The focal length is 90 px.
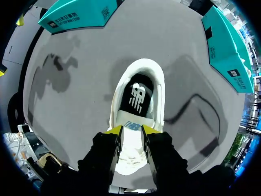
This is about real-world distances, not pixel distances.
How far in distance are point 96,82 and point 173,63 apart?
22.1 cm

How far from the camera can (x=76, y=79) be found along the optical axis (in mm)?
217

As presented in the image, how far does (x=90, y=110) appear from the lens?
216mm

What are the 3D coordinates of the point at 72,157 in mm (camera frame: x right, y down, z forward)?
(-242, 255, 216)

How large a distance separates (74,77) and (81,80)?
2.9 cm

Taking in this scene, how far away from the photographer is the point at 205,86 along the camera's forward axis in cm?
20.9

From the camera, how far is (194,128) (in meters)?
0.21

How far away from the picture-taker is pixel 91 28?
217 mm

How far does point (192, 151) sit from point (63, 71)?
546mm

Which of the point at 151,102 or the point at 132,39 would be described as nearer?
the point at 151,102

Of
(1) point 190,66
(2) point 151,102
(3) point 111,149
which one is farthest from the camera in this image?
(1) point 190,66

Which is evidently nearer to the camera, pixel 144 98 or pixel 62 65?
pixel 144 98

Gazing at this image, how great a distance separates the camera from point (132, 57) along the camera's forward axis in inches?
8.44

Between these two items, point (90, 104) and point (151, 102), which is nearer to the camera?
point (151, 102)

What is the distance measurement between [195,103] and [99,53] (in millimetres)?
317

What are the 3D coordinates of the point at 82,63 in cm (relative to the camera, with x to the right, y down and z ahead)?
(-14.7, -9.1, 21.7)

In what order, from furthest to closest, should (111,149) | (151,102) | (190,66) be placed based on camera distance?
(190,66)
(151,102)
(111,149)

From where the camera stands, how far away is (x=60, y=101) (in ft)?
0.72

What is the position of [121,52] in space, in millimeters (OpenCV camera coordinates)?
(-29, -112, 215)

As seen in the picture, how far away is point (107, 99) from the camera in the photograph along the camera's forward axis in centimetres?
21.5

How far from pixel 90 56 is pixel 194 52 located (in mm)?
336

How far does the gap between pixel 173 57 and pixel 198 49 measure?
0.13m

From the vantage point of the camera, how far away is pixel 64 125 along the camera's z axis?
21.7 cm
